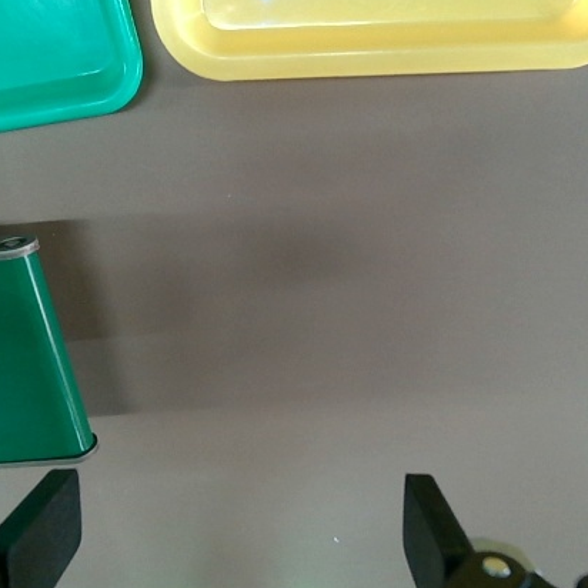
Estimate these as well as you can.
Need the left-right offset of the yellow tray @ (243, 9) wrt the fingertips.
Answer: 1.0 cm left.
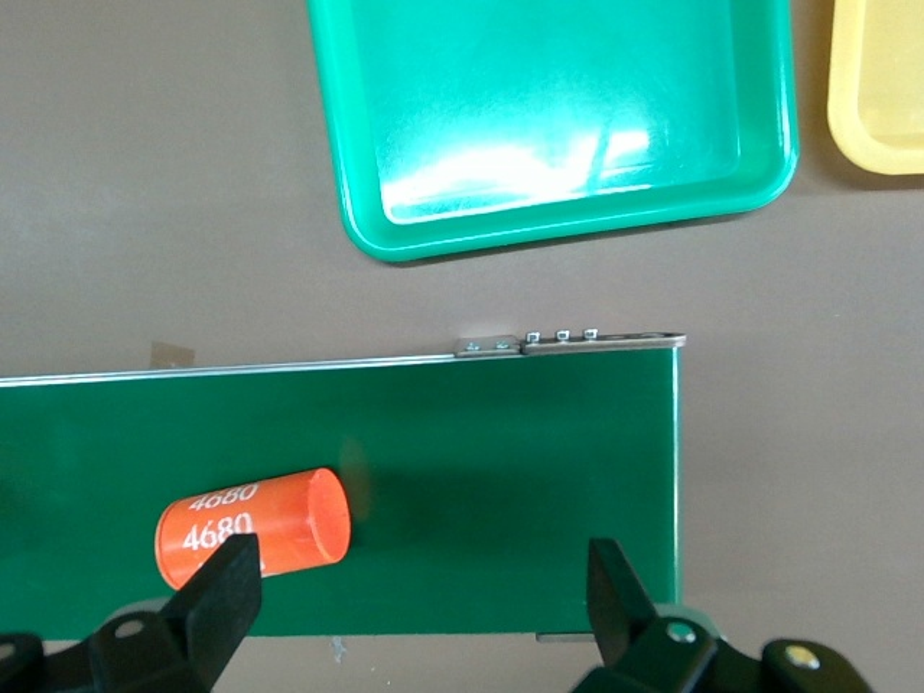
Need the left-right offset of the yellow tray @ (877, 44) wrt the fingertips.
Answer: 23.9 cm right.
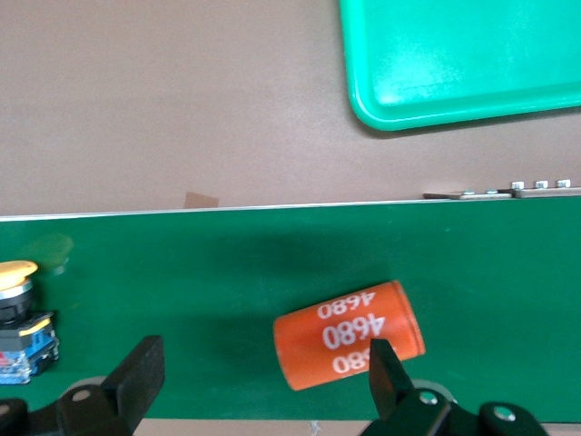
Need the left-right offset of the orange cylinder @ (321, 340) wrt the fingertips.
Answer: 2.8 cm right.
